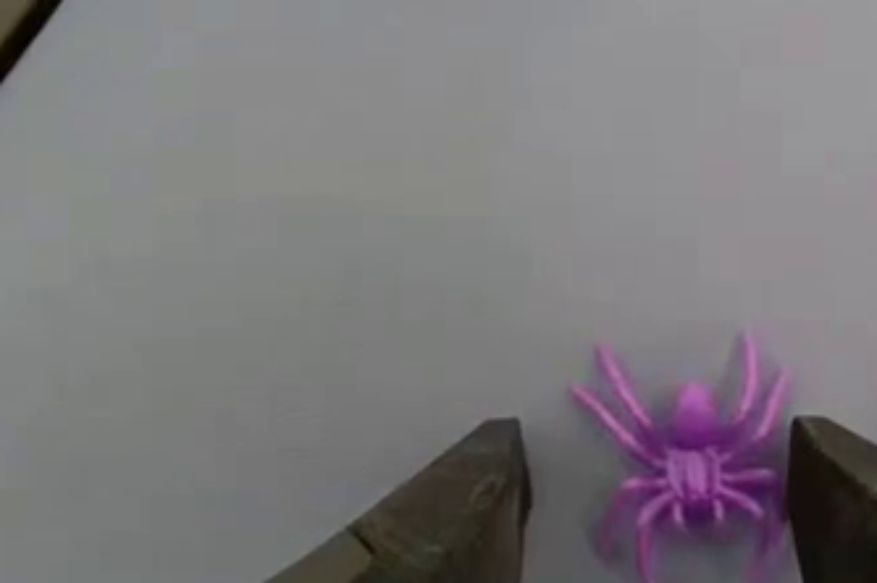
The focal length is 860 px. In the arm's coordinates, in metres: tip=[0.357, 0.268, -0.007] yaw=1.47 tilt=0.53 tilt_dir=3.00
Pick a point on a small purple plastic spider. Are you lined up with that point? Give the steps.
Small purple plastic spider: pixel (689, 460)
Spot straight below the gripper: (649, 472)
Gap right in the picture ≈ 0.003 m
Gap up in the picture ≈ 0.000 m
Picture right, in the arm's axes = (cos(yaw), sin(yaw)) = (cos(1.47), sin(1.47)) = (0.101, 0.995)
Picture up, in the arm's axes = (-sin(yaw), cos(yaw)) = (-0.995, 0.101)
Move = gap right × picture right + gap up × picture up = 0.003 × (0.101, 0.995) + 0.000 × (-0.995, 0.101) = (0.000, 0.003) m
Target = tip + move = (0.357, 0.268) + (0.000, 0.003) = (0.357, 0.271) m
Length of the move = √(0.000² + 0.003²) = 0.003 m
Lined up (within 0.02 m)? 0.003 < 0.02, so yes
